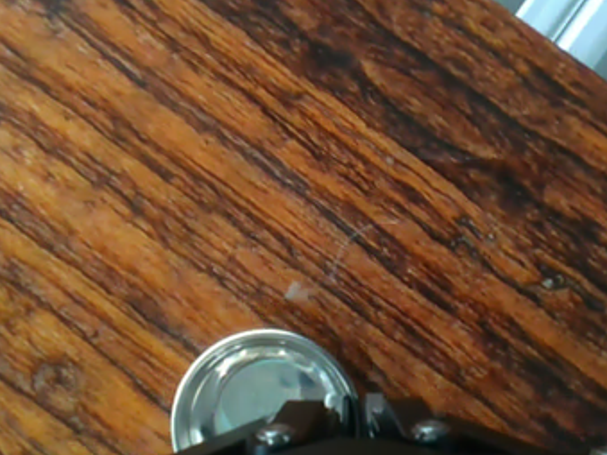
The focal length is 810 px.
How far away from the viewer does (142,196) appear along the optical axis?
288 millimetres

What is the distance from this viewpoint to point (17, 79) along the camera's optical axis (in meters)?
0.290

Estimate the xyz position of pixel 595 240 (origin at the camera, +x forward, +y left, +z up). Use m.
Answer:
(0.269, -0.099, -0.005)

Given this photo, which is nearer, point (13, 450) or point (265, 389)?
point (265, 389)

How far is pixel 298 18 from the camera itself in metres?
0.277

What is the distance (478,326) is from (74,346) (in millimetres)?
141

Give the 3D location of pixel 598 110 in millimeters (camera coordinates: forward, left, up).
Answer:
(266, -100, 40)

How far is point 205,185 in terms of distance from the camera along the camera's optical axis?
11.21 inches

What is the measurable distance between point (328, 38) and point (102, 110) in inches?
3.25

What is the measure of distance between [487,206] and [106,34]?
14.5 cm

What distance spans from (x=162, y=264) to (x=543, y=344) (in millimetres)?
135

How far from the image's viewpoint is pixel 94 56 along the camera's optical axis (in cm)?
28.6

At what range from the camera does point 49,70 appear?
0.289 m

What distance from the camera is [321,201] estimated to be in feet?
0.919

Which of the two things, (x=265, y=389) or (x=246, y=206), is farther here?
(x=246, y=206)

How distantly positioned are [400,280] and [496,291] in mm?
33

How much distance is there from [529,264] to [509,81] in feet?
0.207

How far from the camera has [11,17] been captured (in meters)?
0.289

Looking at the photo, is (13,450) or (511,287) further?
(13,450)

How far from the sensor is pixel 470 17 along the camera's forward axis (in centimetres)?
27.0

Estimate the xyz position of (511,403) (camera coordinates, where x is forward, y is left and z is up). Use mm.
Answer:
(277, -71, -61)
